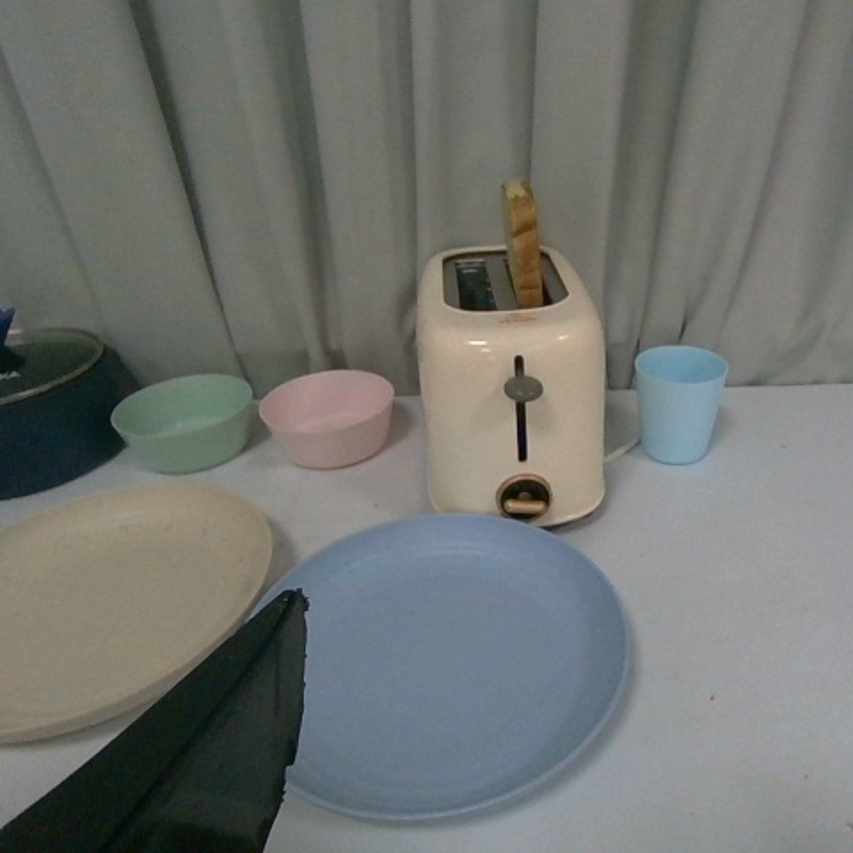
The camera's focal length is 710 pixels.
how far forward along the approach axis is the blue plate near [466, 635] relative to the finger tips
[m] 0.24 m.
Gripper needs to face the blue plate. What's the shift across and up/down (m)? 0.04 m left, 0.26 m down.
